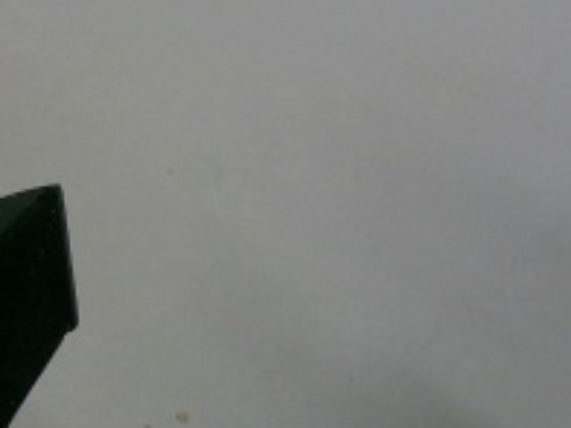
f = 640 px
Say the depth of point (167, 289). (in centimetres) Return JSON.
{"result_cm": 16.6}
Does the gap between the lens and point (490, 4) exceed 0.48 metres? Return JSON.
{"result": false}
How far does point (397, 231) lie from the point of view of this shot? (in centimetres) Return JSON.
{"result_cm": 17.3}
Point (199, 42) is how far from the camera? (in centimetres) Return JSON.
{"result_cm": 23.3}
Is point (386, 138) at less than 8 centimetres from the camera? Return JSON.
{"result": false}
